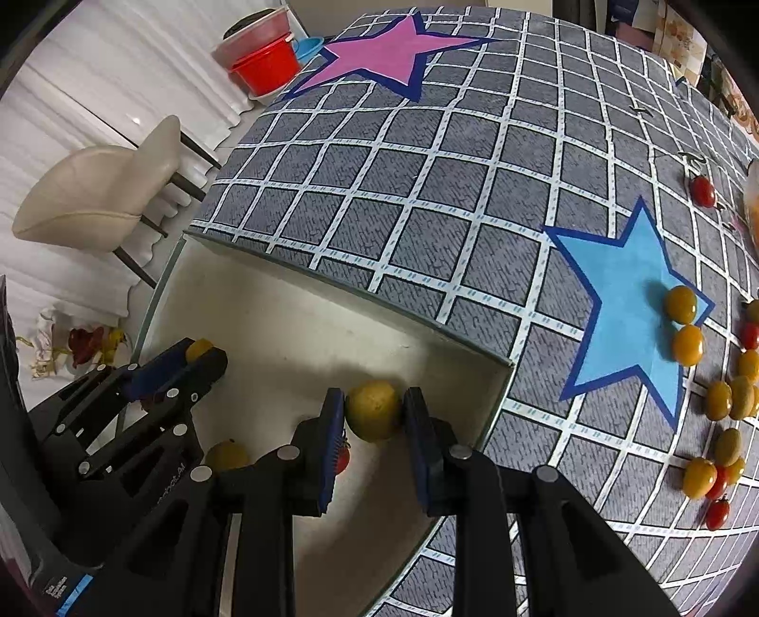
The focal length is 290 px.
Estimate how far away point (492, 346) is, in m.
0.126
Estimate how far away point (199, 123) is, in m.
0.983
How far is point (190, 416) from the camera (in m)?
0.115
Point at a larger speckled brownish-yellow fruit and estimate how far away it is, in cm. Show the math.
Location: (373, 406)
Edge pixels: (373, 380), (373, 442)
Apparent size = 442 - 380 = 62 px
Actual size: about 2.6 cm
Depth = focal length * actual size / apparent size = 290 * 2.6 / 62 = 12.2 cm
